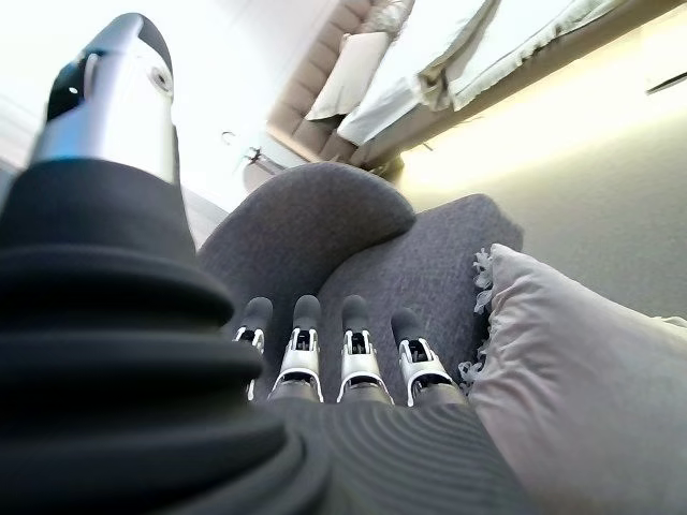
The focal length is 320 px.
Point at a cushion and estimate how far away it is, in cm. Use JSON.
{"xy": [341, 93], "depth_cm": 196.7}
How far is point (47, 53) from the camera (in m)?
1.585
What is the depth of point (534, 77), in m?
0.985
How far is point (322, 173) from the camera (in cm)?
77.5
